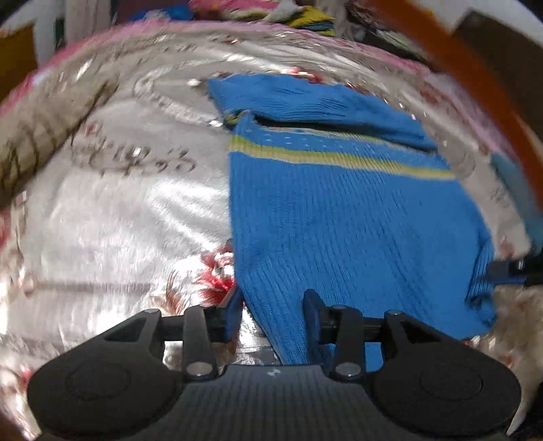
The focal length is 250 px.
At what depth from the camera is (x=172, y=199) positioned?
18.8cm

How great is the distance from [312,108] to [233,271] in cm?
22.3

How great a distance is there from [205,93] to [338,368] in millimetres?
360

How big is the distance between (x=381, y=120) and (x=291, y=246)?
258 mm

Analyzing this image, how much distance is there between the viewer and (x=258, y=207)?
0.20 m

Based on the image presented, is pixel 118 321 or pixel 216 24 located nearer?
pixel 118 321

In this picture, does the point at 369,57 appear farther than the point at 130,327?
Yes

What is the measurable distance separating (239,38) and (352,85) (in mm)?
356

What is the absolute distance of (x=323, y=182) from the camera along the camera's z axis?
0.748ft

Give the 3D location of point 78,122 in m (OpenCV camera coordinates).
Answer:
(-0.245, -0.141, 0.224)

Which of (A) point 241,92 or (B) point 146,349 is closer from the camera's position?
(B) point 146,349

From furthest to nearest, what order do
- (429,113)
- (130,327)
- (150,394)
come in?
(429,113) → (130,327) → (150,394)

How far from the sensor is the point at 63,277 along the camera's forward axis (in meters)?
0.14

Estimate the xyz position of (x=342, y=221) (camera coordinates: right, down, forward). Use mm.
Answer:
(58, -12, 210)

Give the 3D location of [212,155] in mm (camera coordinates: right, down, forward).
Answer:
(-57, -75, 226)

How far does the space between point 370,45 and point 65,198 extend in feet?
6.58

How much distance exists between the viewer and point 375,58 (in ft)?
2.50

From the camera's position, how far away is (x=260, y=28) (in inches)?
29.79

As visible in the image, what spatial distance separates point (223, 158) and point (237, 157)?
18 mm

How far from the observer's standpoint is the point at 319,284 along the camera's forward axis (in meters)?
0.18

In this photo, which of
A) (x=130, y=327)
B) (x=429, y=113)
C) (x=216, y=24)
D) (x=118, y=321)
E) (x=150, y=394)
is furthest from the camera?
(x=216, y=24)

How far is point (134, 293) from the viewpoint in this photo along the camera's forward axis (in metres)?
0.15

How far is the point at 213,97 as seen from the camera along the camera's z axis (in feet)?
0.95
